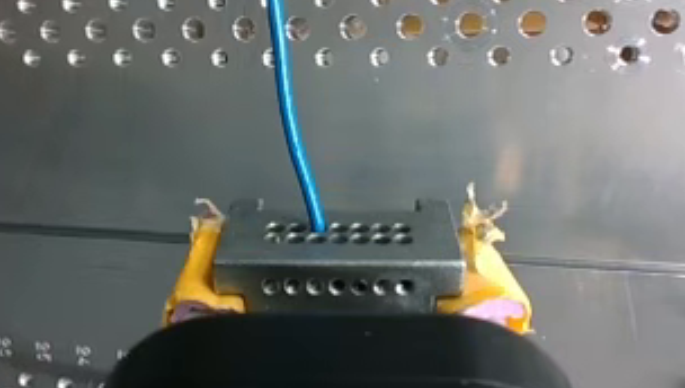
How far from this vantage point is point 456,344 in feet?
0.271

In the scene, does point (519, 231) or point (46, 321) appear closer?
point (519, 231)

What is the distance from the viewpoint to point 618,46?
21.8 cm

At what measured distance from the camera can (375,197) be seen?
0.246m

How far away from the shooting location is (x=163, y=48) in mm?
254

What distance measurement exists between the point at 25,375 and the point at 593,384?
239 millimetres

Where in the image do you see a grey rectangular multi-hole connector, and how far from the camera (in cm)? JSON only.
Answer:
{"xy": [334, 258], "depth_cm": 11.2}

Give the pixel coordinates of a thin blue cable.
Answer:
[285, 73]

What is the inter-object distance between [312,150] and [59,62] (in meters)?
0.107

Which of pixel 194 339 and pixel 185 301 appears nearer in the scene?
pixel 194 339

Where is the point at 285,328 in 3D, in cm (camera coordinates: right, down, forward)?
(-0.7, 1.7, 8.5)

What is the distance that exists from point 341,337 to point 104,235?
0.708 ft

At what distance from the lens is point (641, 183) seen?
22.5 centimetres

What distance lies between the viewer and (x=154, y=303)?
27.7cm

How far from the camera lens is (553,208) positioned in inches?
9.16

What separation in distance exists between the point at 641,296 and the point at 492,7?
110 mm

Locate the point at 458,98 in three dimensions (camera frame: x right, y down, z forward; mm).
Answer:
(40, -33, 233)

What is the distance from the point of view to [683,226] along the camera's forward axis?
22.4 cm
